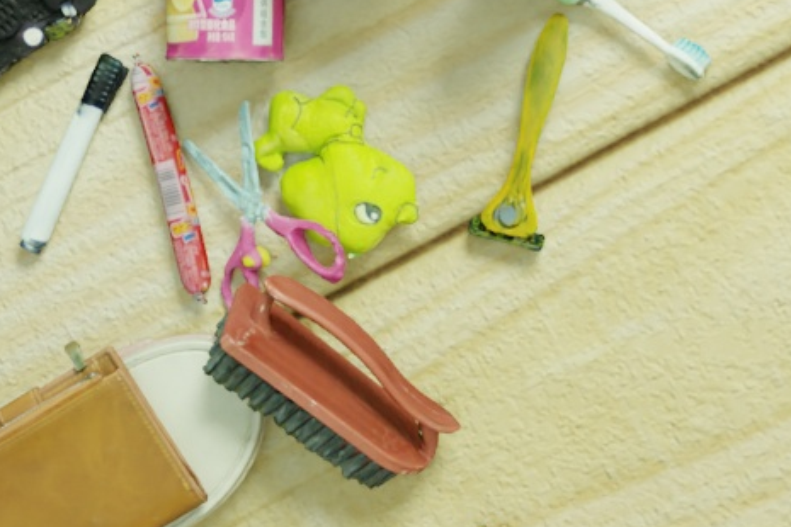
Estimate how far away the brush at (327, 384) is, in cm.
87.9
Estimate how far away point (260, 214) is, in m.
0.895
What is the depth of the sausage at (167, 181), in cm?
93.1
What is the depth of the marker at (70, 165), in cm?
94.9
